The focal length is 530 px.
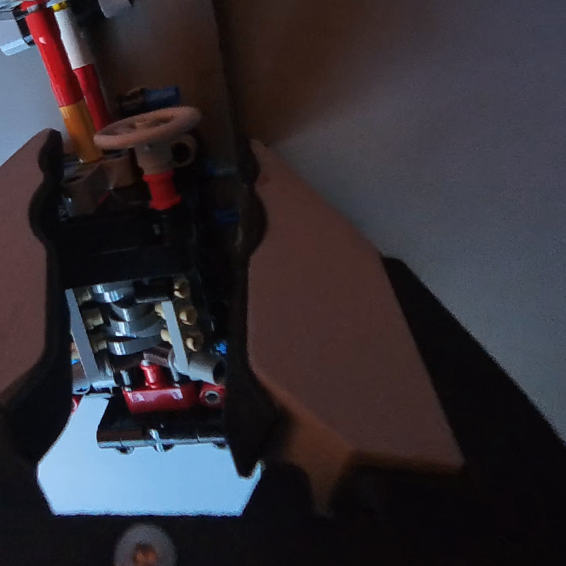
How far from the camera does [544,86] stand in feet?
0.472

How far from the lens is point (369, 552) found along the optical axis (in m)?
0.059

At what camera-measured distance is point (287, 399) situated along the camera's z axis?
0.074 m

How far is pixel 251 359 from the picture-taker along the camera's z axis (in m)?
0.078

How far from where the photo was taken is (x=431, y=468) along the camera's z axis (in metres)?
0.072

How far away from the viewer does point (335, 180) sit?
0.514ft

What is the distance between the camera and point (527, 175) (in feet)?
0.510

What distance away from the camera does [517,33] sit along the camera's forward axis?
0.137 m
